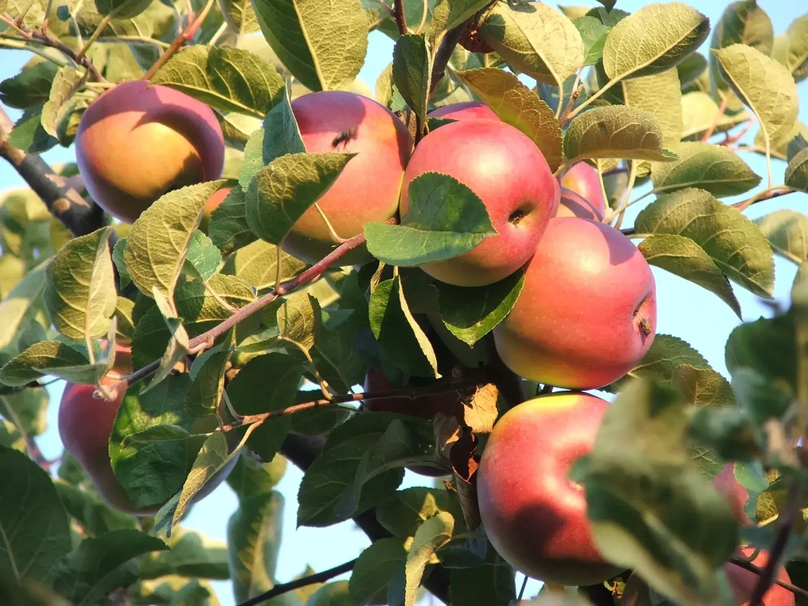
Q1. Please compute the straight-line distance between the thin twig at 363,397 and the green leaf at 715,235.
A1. around 0.17 m

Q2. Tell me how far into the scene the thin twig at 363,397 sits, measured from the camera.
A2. around 0.58 m

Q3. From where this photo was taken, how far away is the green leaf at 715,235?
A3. around 0.60 m

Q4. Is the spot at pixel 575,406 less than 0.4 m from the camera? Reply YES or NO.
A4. NO

